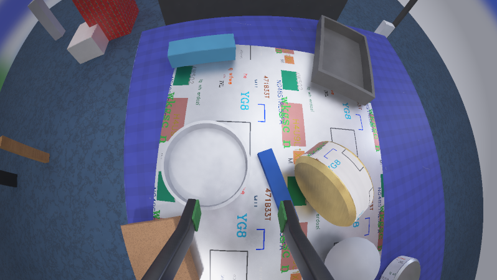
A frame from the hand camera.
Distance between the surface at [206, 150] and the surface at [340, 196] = 146 mm
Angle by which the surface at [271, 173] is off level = 0 degrees
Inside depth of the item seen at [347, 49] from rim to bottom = 22 mm
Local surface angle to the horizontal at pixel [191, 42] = 0 degrees
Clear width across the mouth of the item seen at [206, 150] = 91 mm
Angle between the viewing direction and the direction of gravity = 18 degrees
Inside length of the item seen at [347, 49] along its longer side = 147 mm
